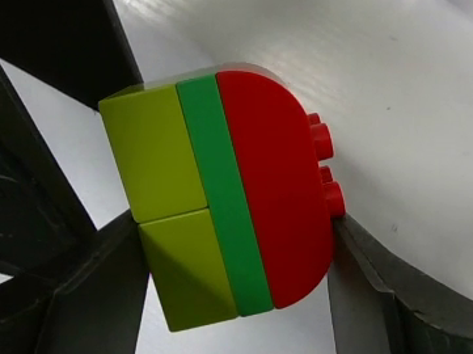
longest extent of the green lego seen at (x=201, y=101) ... 2.4 inches.
